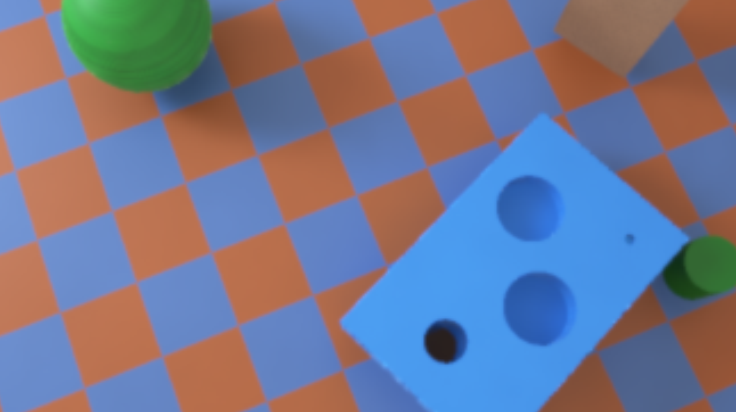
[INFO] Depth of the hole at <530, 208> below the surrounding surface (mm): 11
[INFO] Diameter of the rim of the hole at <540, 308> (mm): 31
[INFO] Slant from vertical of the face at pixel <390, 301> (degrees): 90
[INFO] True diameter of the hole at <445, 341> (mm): 19
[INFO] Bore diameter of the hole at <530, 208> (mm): 30
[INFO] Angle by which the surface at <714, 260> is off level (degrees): 0
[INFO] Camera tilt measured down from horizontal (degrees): 76
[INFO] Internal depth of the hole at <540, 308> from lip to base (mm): 15
